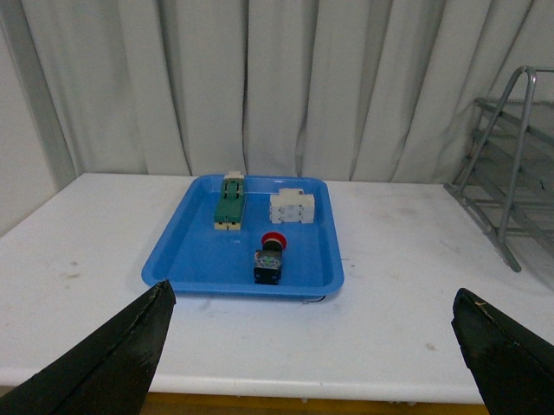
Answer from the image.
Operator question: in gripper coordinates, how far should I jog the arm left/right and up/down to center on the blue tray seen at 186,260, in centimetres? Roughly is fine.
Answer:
left by 14 cm; down by 25 cm
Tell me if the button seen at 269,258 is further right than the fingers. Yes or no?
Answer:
no
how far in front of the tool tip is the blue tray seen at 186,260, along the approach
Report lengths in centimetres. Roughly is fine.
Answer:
33 cm
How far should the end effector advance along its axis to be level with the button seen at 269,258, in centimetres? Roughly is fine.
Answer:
30 cm
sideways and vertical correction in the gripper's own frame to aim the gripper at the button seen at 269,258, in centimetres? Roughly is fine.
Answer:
left by 2 cm; down by 22 cm
